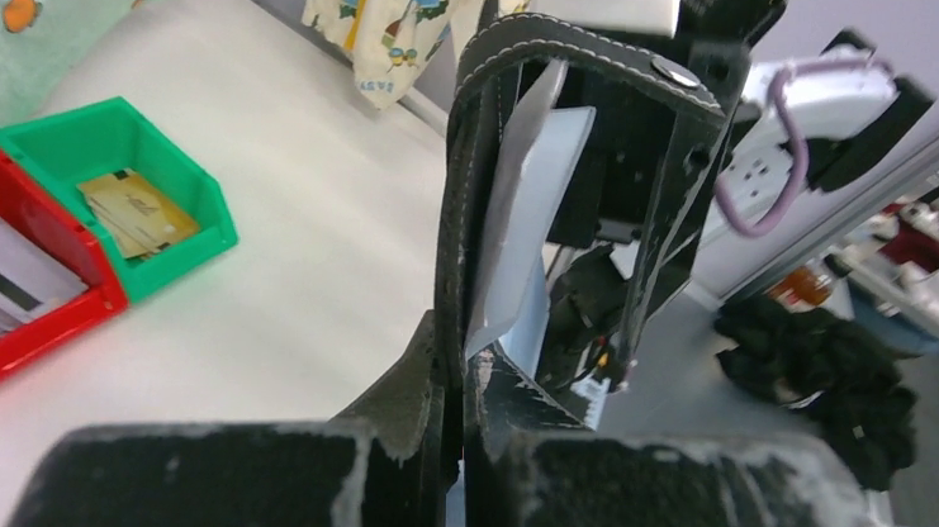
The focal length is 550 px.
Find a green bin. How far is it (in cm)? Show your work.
Location: (96, 139)
Edges: (63, 113), (196, 266)
Size in pixels = sqrt((196 - 63)^2 + (266 - 113)^2) = 203 px
True size: about 18.2 cm
Distance = focal length * true size / size in pixels = 550 * 18.2 / 203 = 49.3 cm
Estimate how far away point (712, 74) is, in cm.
20.5
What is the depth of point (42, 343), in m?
0.42
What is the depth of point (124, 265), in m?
0.46
